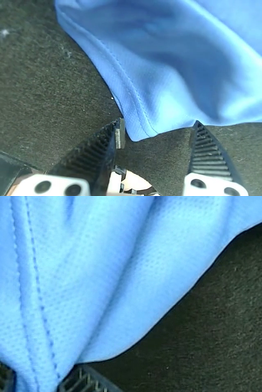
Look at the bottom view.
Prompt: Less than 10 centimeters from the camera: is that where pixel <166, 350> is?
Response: no

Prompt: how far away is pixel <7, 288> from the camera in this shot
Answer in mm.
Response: 115 millimeters

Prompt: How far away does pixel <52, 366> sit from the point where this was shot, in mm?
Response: 112 millimeters

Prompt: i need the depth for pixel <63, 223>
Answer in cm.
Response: 11.9 centimeters

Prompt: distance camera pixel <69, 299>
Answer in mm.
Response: 116 millimeters

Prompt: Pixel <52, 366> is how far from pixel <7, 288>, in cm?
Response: 2.8 centimeters

